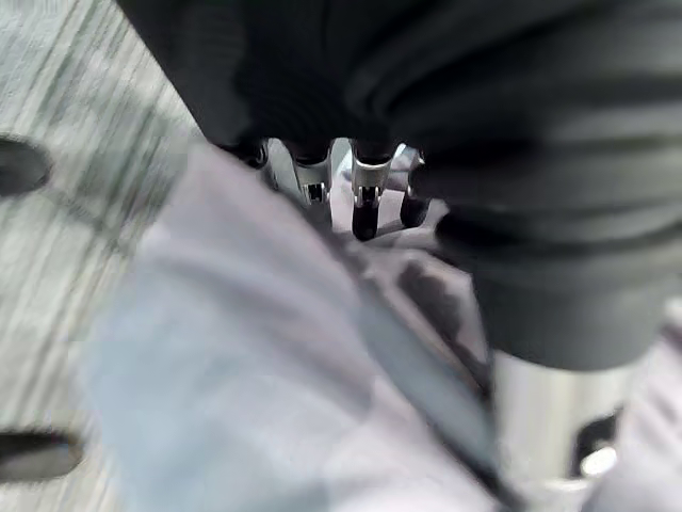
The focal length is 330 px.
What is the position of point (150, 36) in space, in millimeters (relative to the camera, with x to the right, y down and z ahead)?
(-40, -49, 68)

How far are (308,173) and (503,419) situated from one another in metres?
0.125

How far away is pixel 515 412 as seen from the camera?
0.116m

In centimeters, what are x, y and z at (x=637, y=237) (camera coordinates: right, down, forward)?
(5.2, -0.7, 6.0)

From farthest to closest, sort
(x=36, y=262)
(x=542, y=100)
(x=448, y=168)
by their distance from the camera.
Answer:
(x=36, y=262), (x=448, y=168), (x=542, y=100)

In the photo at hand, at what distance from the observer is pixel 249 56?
6.4 centimetres

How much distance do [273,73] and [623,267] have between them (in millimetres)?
80

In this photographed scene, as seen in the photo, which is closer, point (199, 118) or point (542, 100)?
point (542, 100)

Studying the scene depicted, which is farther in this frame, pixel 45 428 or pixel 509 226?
pixel 45 428

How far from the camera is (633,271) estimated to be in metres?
0.068

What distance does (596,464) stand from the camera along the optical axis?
0.109 metres

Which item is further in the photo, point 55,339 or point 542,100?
point 55,339

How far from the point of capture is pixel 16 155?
360 mm

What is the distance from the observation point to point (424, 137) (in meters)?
0.069

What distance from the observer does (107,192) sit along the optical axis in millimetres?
415

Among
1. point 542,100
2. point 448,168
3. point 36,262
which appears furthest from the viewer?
point 36,262

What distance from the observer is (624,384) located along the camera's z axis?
0.094m

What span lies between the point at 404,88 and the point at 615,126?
0.032 metres

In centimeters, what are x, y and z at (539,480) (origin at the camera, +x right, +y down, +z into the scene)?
(7.3, 7.8, 12.8)

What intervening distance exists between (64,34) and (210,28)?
0.482 meters

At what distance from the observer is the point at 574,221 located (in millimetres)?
63

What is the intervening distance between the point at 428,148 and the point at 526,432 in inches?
4.10

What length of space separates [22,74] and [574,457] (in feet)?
1.861
